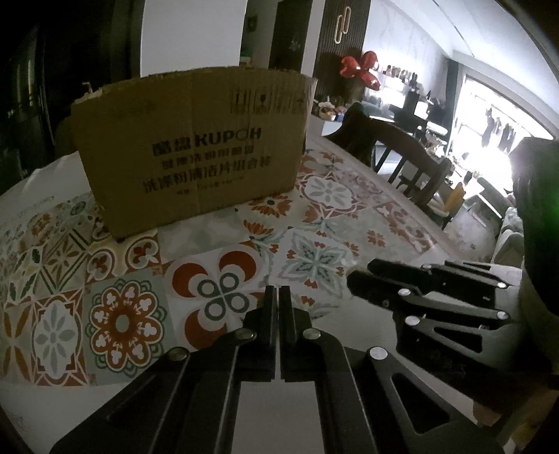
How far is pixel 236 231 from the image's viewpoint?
21.6 centimetres

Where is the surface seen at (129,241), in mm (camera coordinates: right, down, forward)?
(-155, 4, 187)

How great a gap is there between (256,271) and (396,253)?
6.34 inches

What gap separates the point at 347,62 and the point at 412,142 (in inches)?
88.05

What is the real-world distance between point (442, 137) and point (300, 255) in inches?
172.06

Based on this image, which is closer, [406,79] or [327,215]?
[327,215]

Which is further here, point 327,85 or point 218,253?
point 327,85

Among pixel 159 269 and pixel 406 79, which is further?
pixel 406 79

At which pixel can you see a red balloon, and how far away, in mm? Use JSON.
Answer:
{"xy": [364, 70], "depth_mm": 1807}

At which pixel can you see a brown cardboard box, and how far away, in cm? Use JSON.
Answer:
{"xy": [189, 147], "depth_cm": 16.2}

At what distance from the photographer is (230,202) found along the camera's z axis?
23.5cm

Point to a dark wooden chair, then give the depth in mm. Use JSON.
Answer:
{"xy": [401, 147], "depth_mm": 448}

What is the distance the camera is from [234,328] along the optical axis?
0.146m

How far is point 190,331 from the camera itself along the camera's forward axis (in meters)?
0.138

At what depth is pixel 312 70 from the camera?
1847 mm

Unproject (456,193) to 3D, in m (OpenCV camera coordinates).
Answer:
(1.379, -0.334, 1.196)

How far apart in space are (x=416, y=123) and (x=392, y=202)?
3.546 m

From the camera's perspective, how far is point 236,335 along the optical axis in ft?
0.263

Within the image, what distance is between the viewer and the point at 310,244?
0.706ft

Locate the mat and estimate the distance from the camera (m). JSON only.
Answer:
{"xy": [315, 252], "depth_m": 0.208}

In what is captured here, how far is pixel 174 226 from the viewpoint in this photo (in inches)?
8.24
